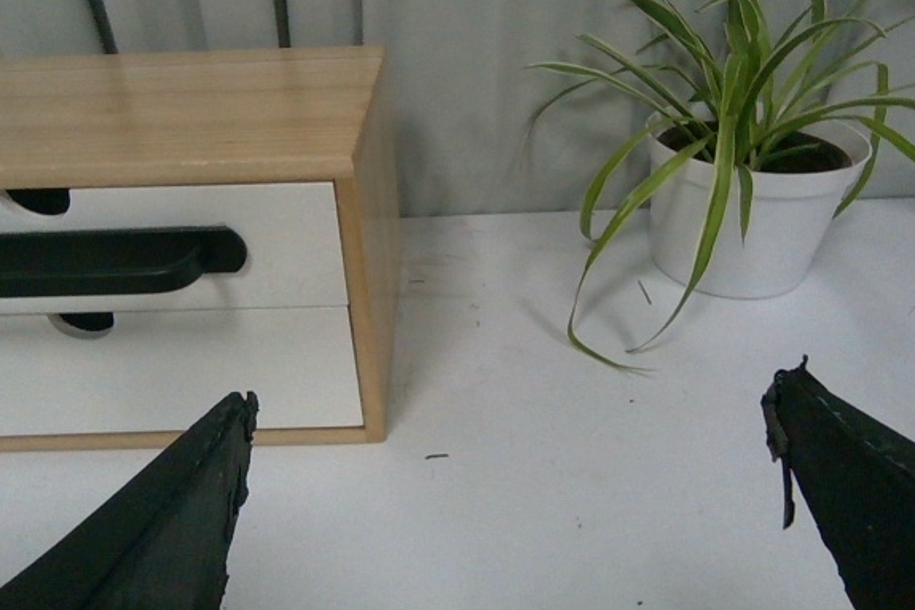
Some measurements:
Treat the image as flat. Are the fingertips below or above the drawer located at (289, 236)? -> The fingertips appear below the drawer located at (289, 236) in the image.
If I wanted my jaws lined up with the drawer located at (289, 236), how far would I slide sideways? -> 3.4 in to the left, roughly.
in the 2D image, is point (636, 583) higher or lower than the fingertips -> Point (636, 583) is lower in the 2D image.
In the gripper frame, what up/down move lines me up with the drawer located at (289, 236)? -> Move 3.7 in down.
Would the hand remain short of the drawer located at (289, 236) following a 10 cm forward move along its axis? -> yep
